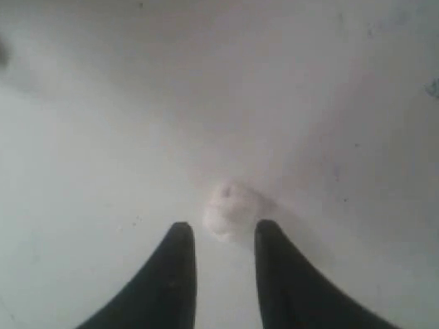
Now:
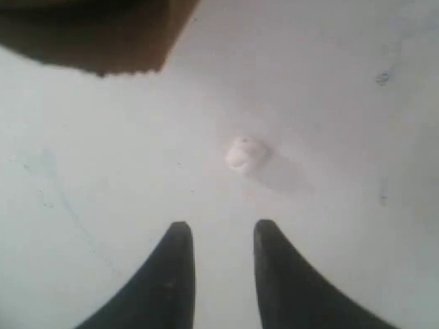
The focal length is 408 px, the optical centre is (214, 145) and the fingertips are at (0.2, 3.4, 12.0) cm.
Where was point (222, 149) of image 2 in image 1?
[197, 203]
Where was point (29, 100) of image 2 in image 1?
out of view
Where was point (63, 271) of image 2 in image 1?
out of view
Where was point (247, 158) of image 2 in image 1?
[231, 225]
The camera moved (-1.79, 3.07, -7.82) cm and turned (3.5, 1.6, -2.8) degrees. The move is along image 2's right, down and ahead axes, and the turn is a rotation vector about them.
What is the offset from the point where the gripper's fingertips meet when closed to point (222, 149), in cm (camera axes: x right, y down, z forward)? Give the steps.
Same point in image 1: (197, 203)
Lens distortion: small
With the camera's turn undone = (197, 203) rotated by (-3.5, -1.6, 2.8) degrees = (182, 228)
Disparity in y = 228 - 149 = 79 px
Pixels from centre = 228 - 145 = 83 px
Depth = (focal length · move down - pixels from centre · move ahead) / disparity = (408 · 3.07 - 83 · (-7.82)) / 79 = (1252.56 - (-649.06)) / 79 = 1901.62 / 79 = 24.1 cm
Right of the camera = (x - centre x) · depth / focal length = (222 - 214) · 24.1 / 408 = 0.5 cm
Down from the camera = (y - centre y) · depth / focal length = (149 - 145) · 24.1 / 408 = 0.2 cm
Offset = (right, down, depth) - fingertips = (0.5, 0.2, 24.1) - (0.2, 3.4, 12.0) = (0.3, -3.2, 12.1) cm
Between the fingers? no
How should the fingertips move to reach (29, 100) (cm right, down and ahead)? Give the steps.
Same point in image 1: out of view, so can't triangulate
Estimated depth ≈ 24.6 cm
Right of the camera = (x - centre x) · depth / focal length = (29 - 214) · 24.6 / 408 = -11.2 cm
Down from the camera = (y - centre y) · depth / focal length = (100 - 145) · 24.6 / 408 = -2.7 cm
Offset = (right, down, depth) - fingertips = (-11.2, -2.7, 24.6) - (0.2, 3.4, 12.0) = (-11.4, -6.1, 12.6) cm
Between the fingers? no
